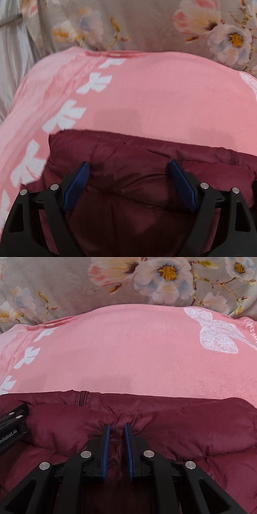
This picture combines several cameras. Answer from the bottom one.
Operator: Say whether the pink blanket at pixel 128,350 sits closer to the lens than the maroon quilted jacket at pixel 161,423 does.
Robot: no
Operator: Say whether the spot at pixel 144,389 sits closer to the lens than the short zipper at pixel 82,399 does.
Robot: no
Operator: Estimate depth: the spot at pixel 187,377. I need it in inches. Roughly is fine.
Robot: 8
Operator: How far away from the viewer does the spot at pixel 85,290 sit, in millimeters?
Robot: 378
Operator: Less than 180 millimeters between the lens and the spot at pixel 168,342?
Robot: no
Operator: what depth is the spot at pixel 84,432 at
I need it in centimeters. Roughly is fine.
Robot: 11
